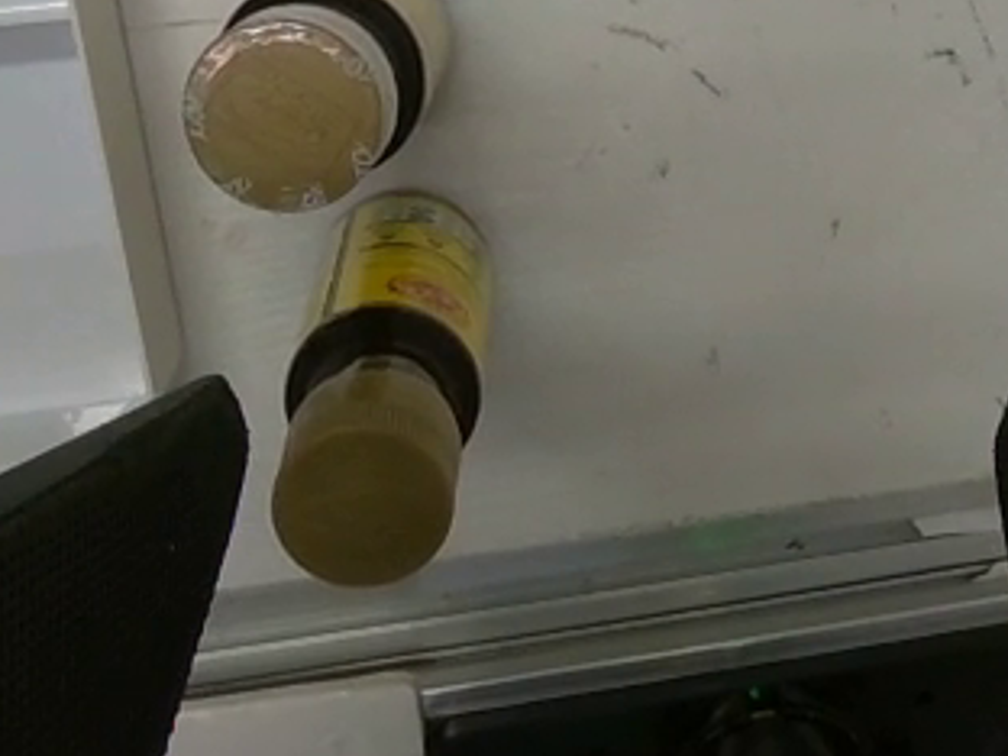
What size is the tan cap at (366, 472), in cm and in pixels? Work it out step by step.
Real span: about 3.7 cm
Edges: (351, 582), (383, 361)
Apparent span = sqrt((383 - 351)^2 + (582 - 361)^2) = 223 px
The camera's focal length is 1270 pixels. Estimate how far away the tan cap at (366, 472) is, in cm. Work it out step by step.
Depth = focal length * real span / apparent span = 1270 * 3.7 / 223 = 21.1 cm
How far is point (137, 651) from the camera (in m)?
0.121
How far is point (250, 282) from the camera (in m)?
0.332
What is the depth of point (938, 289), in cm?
36.2
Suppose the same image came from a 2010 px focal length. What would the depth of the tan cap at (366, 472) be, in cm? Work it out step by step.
Depth = focal length * real span / apparent span = 2010 * 3.7 / 223 = 33.3 cm
